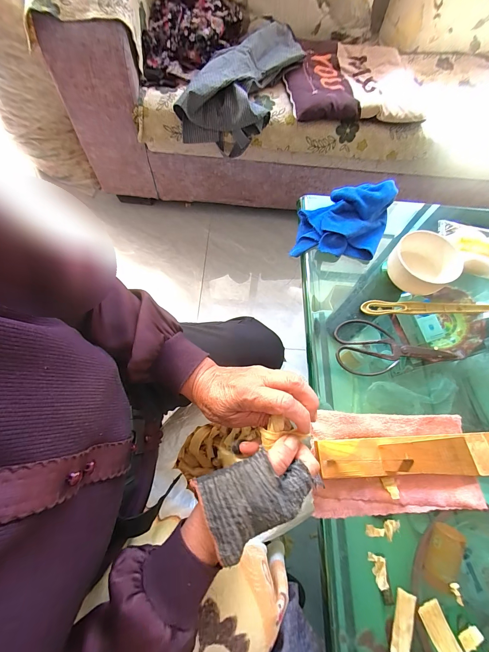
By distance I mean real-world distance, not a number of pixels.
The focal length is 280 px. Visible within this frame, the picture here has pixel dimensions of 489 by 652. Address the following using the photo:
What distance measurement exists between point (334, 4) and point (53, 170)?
3.843 ft

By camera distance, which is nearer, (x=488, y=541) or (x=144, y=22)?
(x=488, y=541)

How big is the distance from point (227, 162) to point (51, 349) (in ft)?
2.998

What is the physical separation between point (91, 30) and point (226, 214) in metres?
0.612

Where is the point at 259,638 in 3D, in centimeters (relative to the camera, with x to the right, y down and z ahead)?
(1.6, 32.9, 29.3)

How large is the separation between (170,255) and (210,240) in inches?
6.36

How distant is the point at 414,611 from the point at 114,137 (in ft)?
4.001

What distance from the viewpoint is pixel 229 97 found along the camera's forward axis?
29.60 inches

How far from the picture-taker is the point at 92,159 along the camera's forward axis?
37.71 inches

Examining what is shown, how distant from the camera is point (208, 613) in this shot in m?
0.292

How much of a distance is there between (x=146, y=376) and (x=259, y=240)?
0.874 metres

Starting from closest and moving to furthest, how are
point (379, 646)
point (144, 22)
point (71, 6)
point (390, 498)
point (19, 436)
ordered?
1. point (19, 436)
2. point (390, 498)
3. point (379, 646)
4. point (71, 6)
5. point (144, 22)

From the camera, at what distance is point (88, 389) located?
0.218 metres

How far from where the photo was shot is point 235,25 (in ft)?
2.746

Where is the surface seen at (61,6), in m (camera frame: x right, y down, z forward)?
(-0.421, -0.733, 0.639)

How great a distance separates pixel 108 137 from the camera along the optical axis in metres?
0.856

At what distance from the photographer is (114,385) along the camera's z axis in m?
0.250

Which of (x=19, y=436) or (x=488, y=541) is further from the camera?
(x=488, y=541)

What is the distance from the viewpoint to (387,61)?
2.992ft

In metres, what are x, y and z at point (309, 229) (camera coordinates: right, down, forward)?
(0.127, -0.188, 0.544)

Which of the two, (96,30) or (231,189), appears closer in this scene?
(96,30)

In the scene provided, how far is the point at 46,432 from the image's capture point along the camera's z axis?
0.601 ft

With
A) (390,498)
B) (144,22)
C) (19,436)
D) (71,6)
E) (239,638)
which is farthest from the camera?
(144,22)
